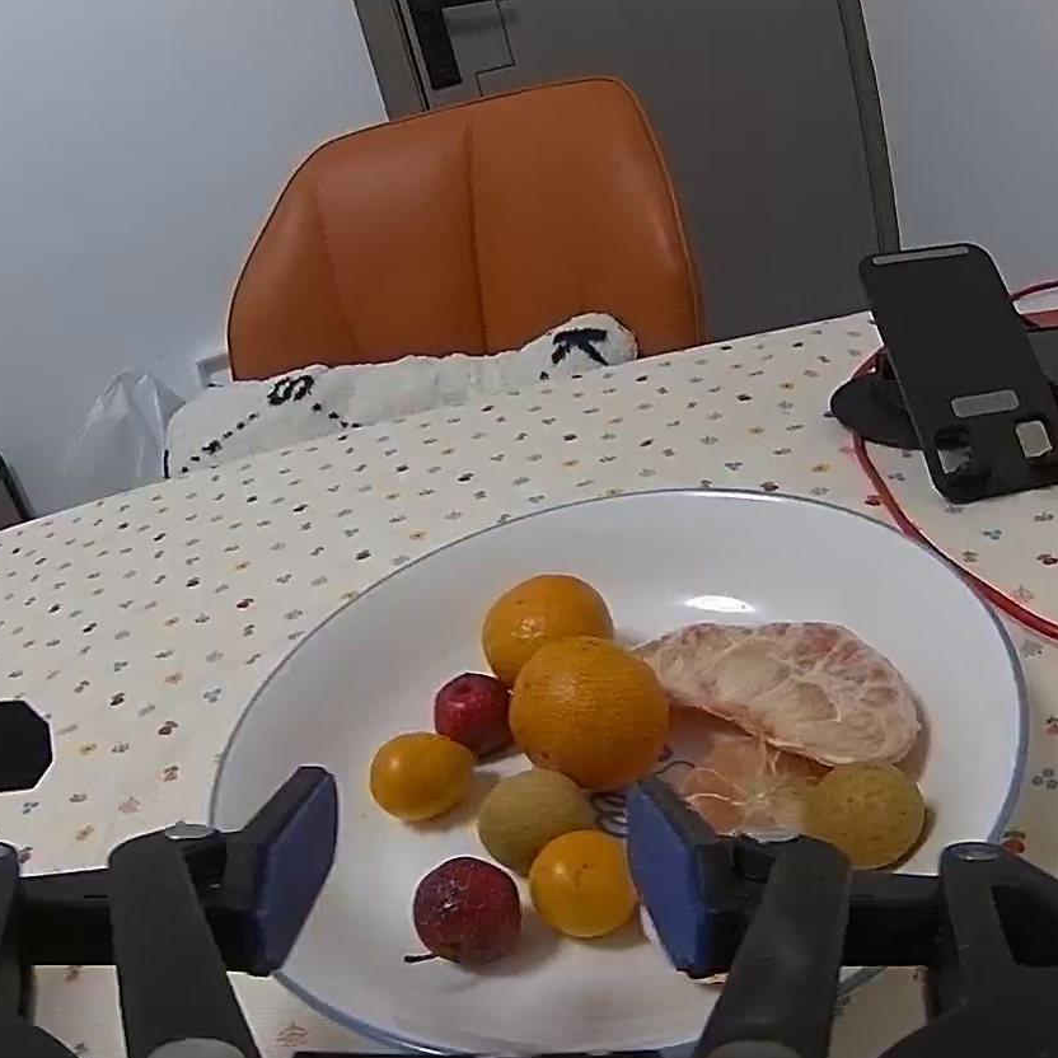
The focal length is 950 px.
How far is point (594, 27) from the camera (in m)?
1.46
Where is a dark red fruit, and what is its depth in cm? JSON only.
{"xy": [467, 903], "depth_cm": 20.3}
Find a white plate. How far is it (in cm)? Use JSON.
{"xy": [673, 558], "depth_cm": 29.8}
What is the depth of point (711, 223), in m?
1.64
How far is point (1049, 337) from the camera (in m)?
0.41
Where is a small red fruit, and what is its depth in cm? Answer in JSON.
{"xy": [467, 702], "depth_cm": 26.6}
